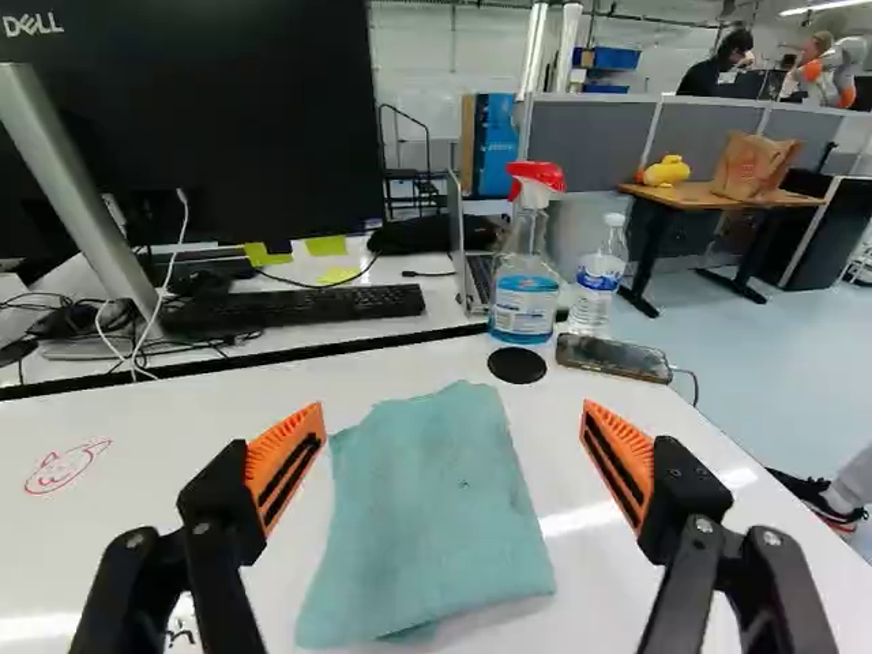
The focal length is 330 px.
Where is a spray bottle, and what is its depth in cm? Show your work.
Position in the image: (525, 293)
Edge pixels: (520, 343), (537, 162)
Apparent size = √((537 - 520)² + (343 - 162)²) = 182 px
Real size ≈ 26.3 cm
Distance = focal length × real size / apparent size = 330 × 26.3 / 182 = 47.7 cm
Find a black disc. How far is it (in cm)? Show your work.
Position in the image: (512, 364)
Edge pixels: (488, 365), (545, 365)
Apparent size = 545 - 488 = 57 px
Real size ≈ 8.7 cm
Distance = focal length × real size / apparent size = 330 × 8.7 / 57 = 50.4 cm
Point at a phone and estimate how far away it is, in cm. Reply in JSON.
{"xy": [597, 354], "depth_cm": 50.1}
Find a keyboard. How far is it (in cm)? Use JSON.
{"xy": [207, 316], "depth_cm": 55.4}
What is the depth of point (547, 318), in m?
0.514
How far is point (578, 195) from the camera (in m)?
1.987
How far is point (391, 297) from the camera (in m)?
0.627
